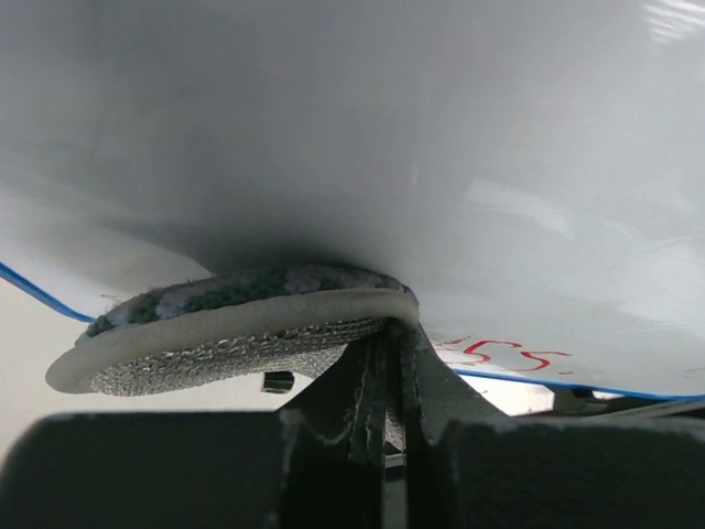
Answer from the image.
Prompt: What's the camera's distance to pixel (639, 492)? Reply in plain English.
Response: From the lens, pixel (639, 492) is about 28 mm away.

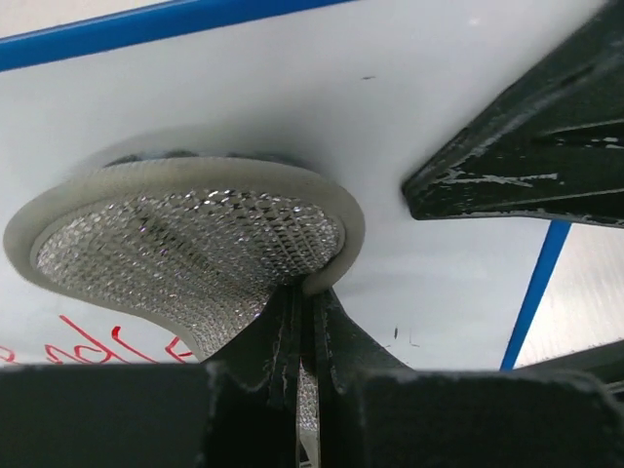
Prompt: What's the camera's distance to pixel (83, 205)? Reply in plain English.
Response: From the lens, pixel (83, 205) is about 108 mm away.

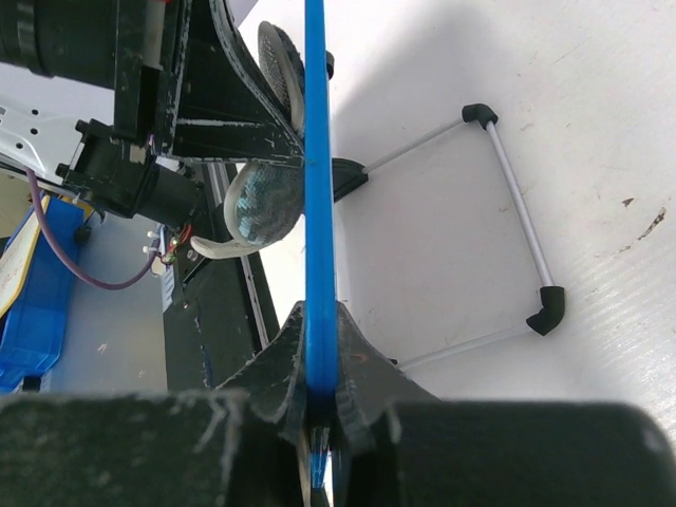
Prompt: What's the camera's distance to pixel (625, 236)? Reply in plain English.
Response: From the lens, pixel (625, 236) is about 214 mm away.

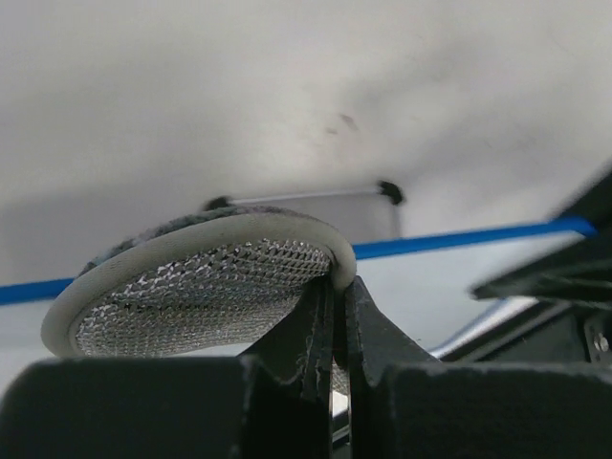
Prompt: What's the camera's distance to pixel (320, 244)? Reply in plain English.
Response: From the lens, pixel (320, 244) is about 120 mm away.

